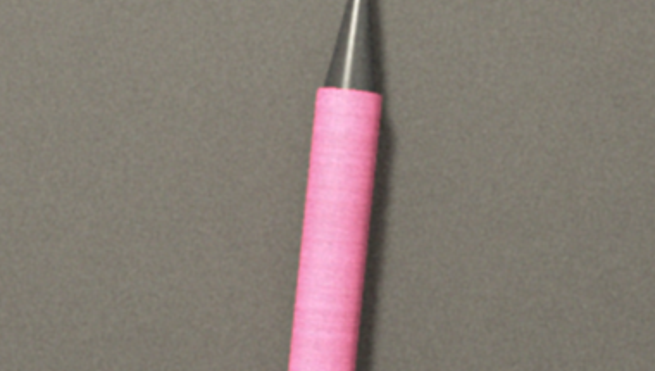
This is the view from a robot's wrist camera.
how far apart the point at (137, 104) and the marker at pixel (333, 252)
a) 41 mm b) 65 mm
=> b)
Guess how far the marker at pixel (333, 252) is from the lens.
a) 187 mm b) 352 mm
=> b)
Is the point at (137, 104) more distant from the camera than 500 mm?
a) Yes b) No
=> b)
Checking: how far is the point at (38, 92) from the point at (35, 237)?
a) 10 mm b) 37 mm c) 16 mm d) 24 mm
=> b)
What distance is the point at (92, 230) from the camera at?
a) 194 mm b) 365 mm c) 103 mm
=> b)
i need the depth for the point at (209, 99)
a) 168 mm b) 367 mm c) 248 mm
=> b)
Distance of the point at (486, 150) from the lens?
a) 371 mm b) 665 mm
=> a)
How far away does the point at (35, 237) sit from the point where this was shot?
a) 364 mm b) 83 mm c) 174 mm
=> a)
